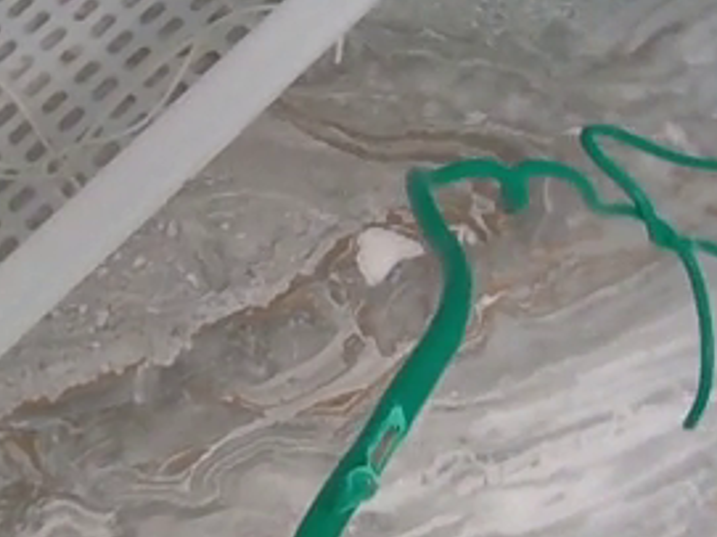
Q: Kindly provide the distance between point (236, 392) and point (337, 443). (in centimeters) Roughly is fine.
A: Around 4 cm
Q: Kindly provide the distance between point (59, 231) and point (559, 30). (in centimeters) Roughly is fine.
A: Around 20 cm
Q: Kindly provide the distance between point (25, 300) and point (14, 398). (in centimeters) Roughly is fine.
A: Around 11 cm
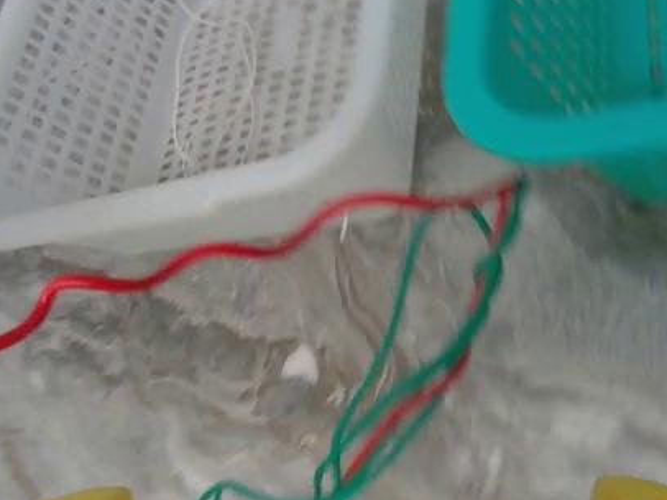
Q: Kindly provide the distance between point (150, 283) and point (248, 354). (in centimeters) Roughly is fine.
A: Around 9 cm
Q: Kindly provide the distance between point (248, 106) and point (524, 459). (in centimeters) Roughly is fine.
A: Around 26 cm
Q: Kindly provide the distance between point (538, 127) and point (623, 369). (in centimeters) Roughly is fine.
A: Around 11 cm
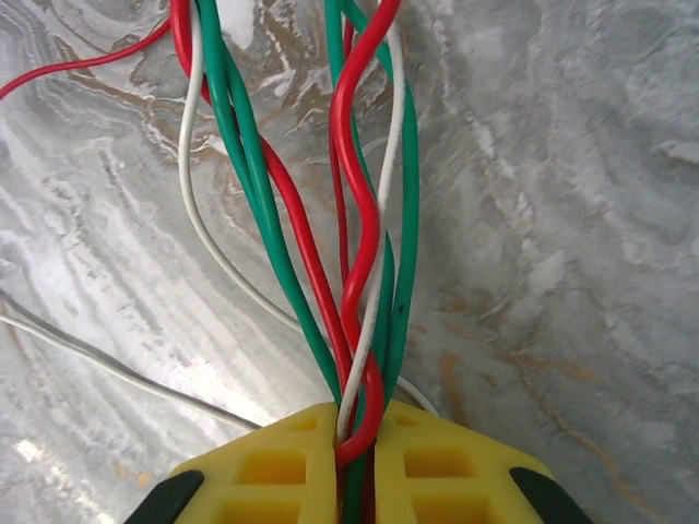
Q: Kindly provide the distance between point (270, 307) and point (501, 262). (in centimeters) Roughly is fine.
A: Around 5 cm
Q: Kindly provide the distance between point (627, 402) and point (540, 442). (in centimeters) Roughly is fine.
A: Around 2 cm
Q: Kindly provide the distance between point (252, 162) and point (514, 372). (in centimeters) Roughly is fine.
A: Around 7 cm
